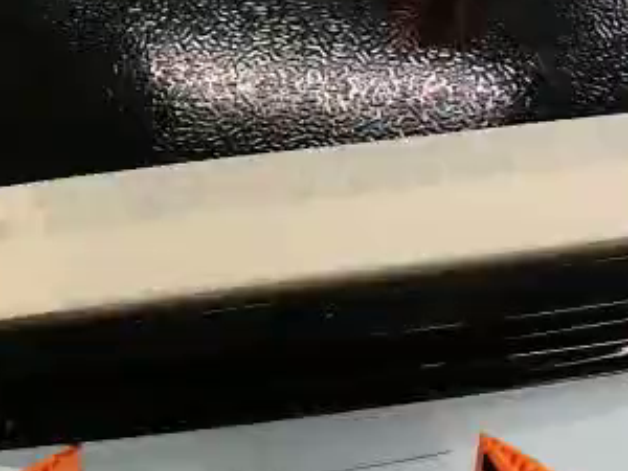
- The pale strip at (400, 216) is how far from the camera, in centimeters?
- 18.1 centimeters
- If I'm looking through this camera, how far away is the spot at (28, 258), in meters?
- 0.163 meters
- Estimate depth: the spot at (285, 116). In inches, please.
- 8.0 inches
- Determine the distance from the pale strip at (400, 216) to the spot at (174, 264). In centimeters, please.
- 7.9 centimeters
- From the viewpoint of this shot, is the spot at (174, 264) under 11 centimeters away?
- no
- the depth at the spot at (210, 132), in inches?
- 7.7 inches
